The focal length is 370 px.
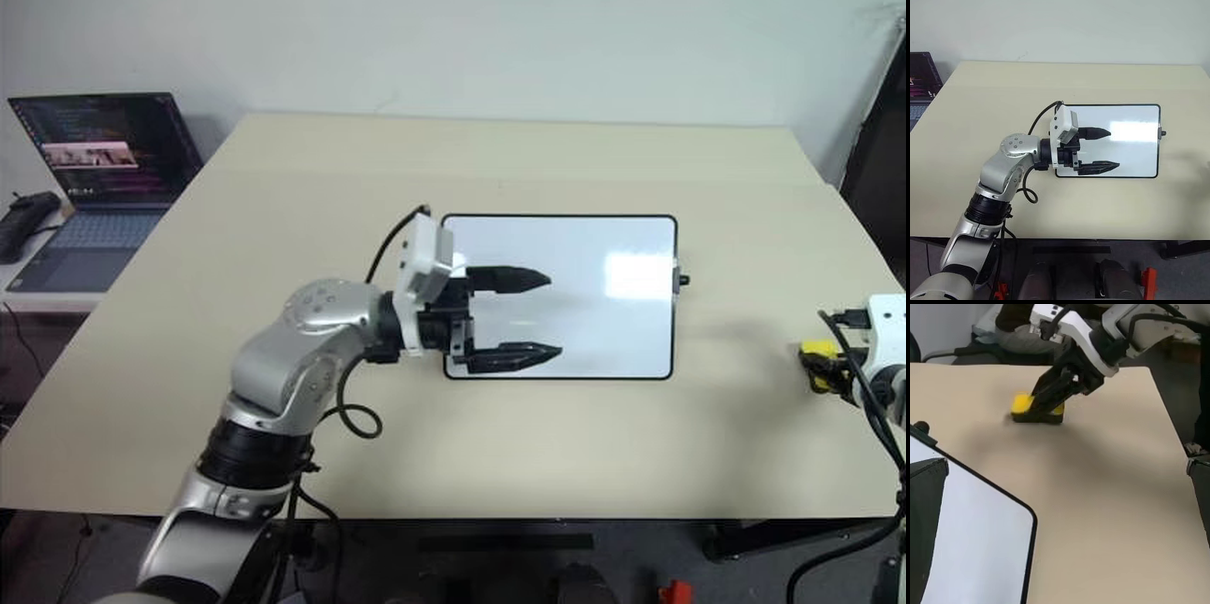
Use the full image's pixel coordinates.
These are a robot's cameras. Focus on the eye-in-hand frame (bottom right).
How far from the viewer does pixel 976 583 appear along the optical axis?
24.2cm

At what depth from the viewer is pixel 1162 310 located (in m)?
0.344

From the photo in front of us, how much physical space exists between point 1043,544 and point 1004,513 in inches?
1.64

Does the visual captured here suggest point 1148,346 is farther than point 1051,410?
No

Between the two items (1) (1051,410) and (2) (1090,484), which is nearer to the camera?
(2) (1090,484)

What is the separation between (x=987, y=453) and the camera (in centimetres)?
42.2

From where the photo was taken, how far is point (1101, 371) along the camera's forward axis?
0.401 meters

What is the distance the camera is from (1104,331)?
1.267 ft

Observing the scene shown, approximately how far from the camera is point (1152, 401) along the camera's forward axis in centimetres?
53.3

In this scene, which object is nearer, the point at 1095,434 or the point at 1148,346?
the point at 1148,346

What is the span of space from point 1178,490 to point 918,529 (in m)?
0.330

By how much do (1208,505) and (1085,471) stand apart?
0.299m

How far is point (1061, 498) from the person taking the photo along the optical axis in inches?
14.13

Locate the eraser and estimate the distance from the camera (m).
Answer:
(1021, 405), 0.478 m

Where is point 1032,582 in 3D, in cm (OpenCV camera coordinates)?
(-2.1, 9.7, 27.9)

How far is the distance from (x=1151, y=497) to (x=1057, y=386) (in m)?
0.167

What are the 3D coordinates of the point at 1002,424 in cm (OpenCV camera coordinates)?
(-7.6, -3.8, 47.6)

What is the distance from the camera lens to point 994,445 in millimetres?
435
